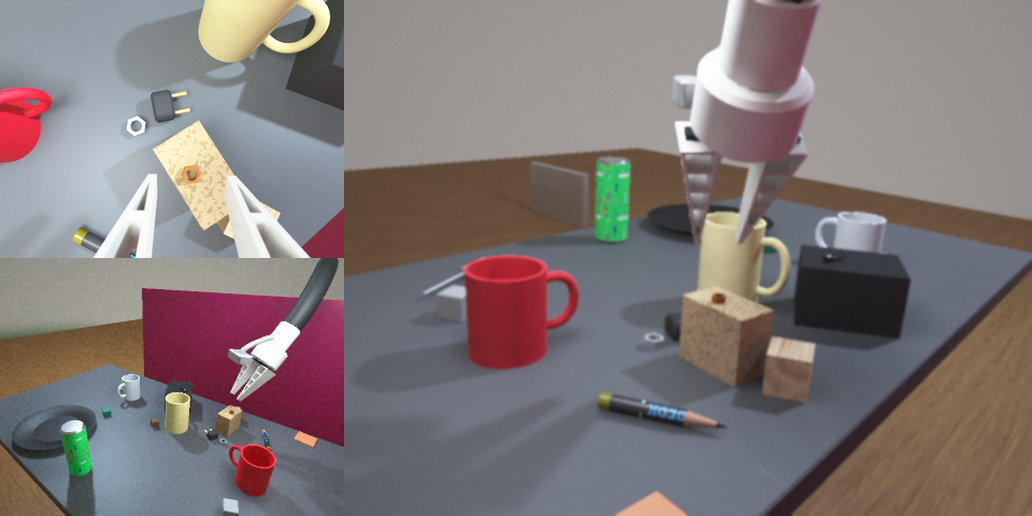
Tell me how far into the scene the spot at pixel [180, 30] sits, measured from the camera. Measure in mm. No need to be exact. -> Maybe 258mm.
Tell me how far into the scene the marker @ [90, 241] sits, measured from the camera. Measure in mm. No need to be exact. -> Maybe 220mm.
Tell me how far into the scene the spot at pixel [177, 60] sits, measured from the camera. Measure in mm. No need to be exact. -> Maybe 254mm.
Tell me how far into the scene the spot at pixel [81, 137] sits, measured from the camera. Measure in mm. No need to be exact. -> Maybe 243mm.
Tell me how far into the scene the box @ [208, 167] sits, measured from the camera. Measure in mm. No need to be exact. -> Maybe 176mm.
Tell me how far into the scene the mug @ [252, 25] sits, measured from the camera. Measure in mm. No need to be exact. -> Maybe 179mm.
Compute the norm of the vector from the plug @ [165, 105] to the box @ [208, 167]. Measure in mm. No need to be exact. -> It's about 82mm.
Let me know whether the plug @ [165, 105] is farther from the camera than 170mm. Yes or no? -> Yes.
